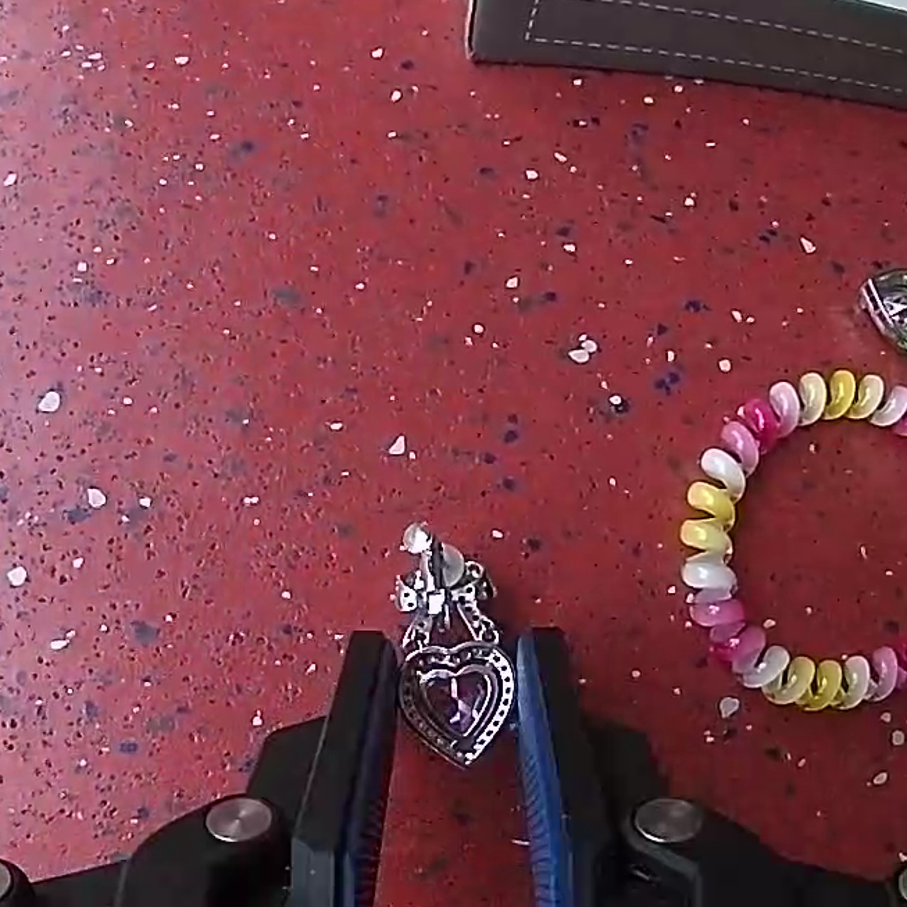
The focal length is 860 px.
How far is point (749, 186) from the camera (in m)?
0.175
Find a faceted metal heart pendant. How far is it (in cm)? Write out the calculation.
Pixel: (457, 699)
Edge pixels: (453, 546), (458, 766)
Size in pixels = √((458 - 453)² + (766 - 546)²) = 220 px
Actual size ≈ 3.6 cm
Distance = focal length · actual size / size in pixels = 860 · 3.6 / 220 = 14.1 cm
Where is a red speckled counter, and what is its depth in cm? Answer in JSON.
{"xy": [172, 321], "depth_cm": 15.1}
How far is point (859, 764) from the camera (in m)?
0.140
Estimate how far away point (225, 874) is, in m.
0.069
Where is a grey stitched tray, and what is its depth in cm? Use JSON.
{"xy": [728, 29], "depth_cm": 16.3}
